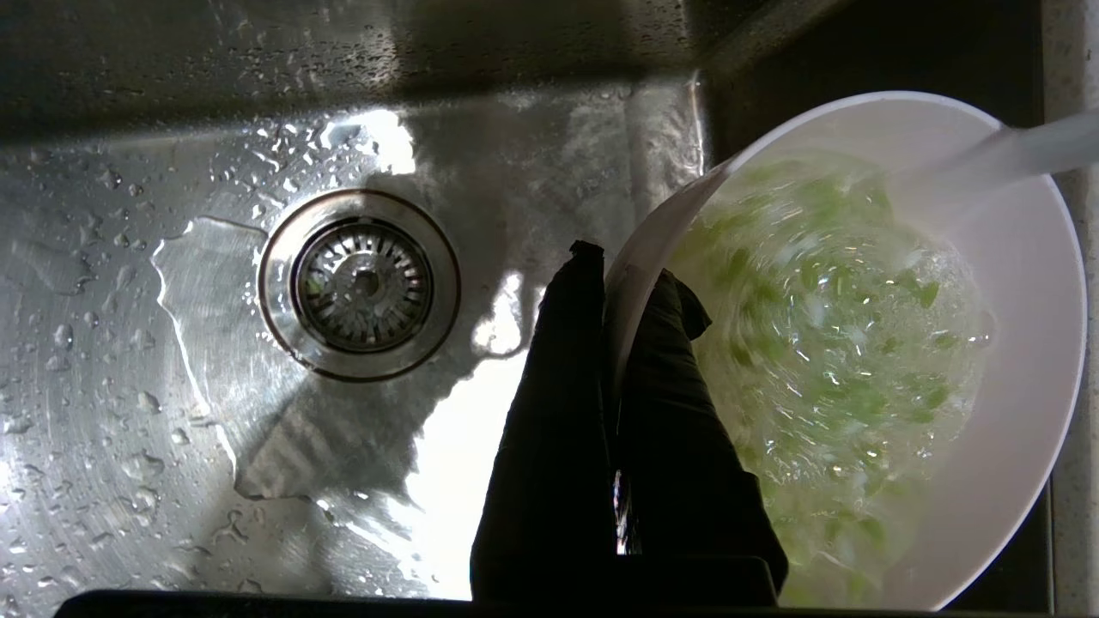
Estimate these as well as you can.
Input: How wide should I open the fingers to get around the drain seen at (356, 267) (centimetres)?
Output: 11.8 cm.
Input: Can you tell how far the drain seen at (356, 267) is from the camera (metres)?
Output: 0.345 m.
